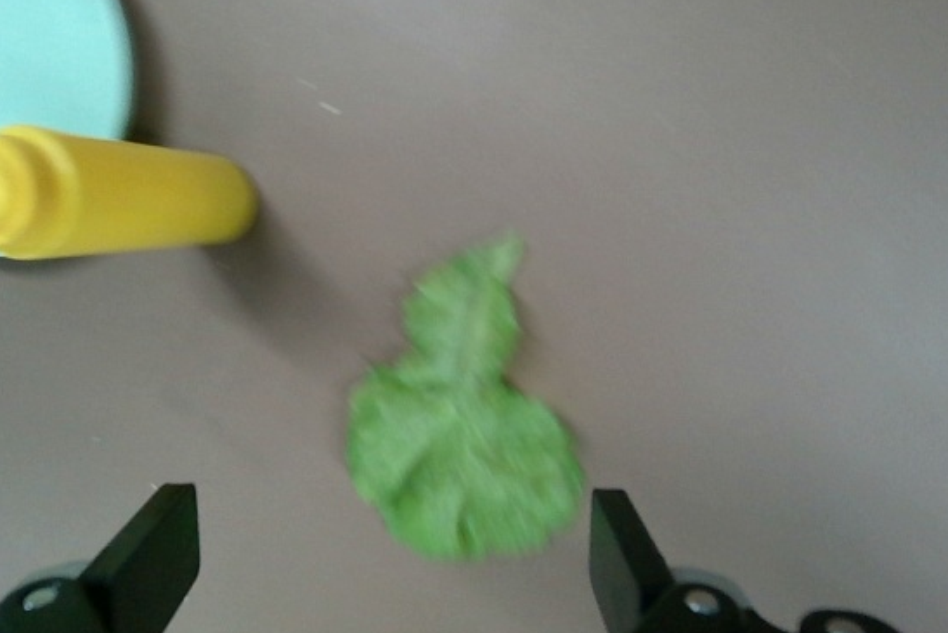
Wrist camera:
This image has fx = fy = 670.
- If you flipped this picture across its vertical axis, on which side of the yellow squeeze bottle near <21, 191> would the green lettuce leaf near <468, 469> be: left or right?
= left
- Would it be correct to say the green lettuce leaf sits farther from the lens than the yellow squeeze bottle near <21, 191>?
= yes
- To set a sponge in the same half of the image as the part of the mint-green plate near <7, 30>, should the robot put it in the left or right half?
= left
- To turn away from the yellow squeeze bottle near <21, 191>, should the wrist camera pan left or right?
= right
